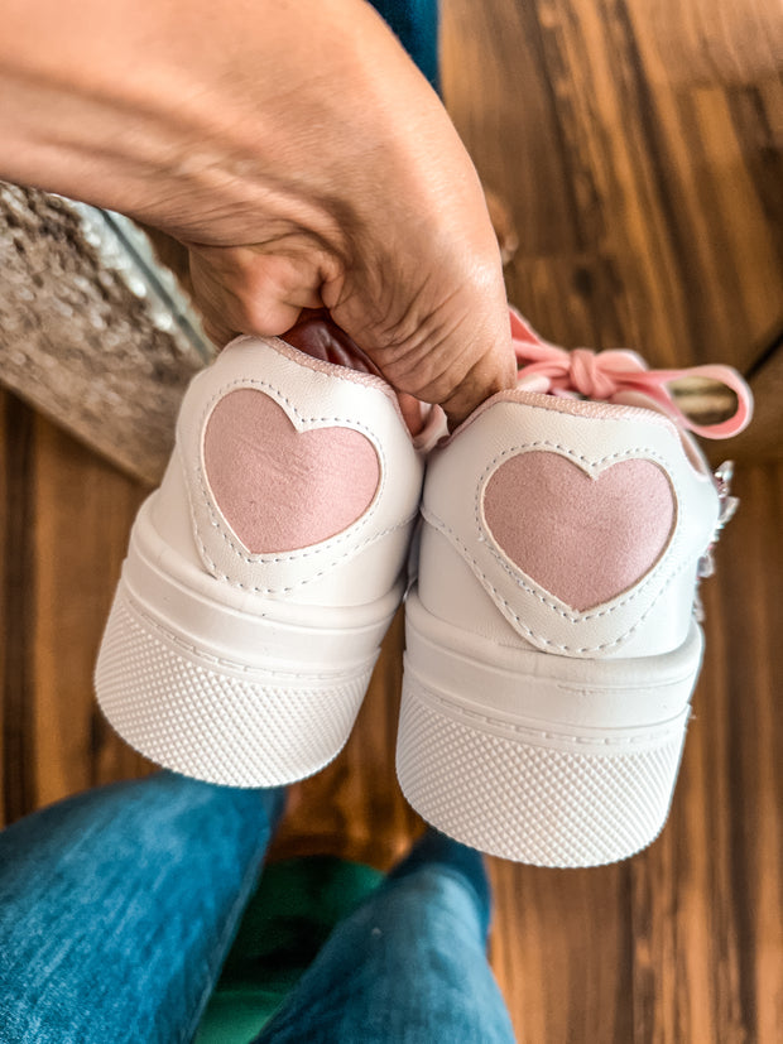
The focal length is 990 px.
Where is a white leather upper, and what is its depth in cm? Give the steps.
Location: (518, 591)
Endpoints: (424, 503), (697, 558)
Size in pixels = sqrt((697 - 424)^2 + (558 - 503)^2) = 278 px
Actual size ≈ 6.8 cm
Distance from the camera = focal length * actual size / size in pixels = 990 * 6.8 / 278 = 24.2 cm
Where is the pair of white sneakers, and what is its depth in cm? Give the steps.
Location: (480, 606)
Endpoints: (126, 566), (692, 611)
Size in pixels = sqrt((692 - 126)^2 + (611 - 566)^2) = 568 px
Actual size ≈ 14.1 cm
Distance from the camera = focal length * actual size / size in pixels = 990 * 14.1 / 568 = 24.6 cm
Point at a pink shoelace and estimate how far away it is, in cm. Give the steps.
Location: (619, 379)
Endpoints: (515, 351), (750, 412)
Size in pixels = sqrt((750 - 515)^2 + (412 - 351)^2) = 243 px
Actual size ≈ 6.8 cm
Distance from the camera = focal length * actual size / size in pixels = 990 * 6.8 / 243 = 27.7 cm
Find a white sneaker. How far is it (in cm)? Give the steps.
Location: (561, 611)
Endpoints: (523, 861), (599, 354)
Size in pixels = sqrt((599 - 523)^2 + (861 - 354)^2) = 513 px
Actual size ≈ 12.7 cm
Distance from the camera = focal length * actual size / size in pixels = 990 * 12.7 / 513 = 24.5 cm
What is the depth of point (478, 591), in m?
0.247
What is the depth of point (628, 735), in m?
0.245
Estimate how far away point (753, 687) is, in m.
0.399
